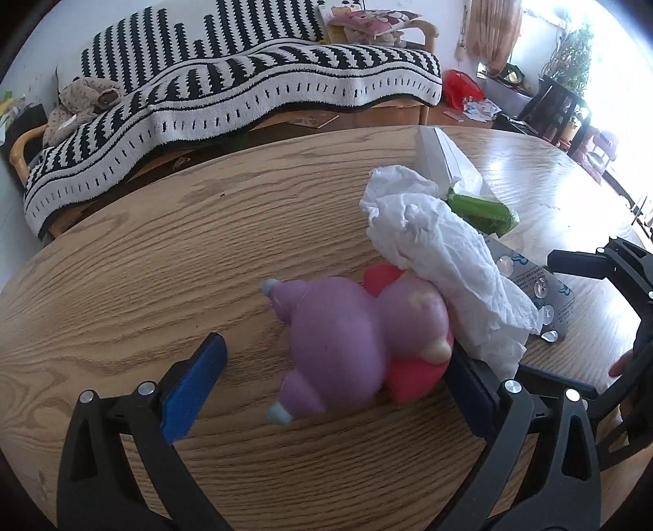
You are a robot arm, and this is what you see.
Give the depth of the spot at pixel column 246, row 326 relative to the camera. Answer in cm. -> About 12.4 centimetres from the camera.
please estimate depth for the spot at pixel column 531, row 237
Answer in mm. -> It's roughly 162 millimetres from the lens.
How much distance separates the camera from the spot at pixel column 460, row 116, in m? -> It's about 1.524 metres away.
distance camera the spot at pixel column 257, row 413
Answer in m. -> It's roughly 0.098 metres from the lens.
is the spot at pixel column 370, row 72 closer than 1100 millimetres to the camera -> yes
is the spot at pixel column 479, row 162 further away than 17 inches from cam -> no
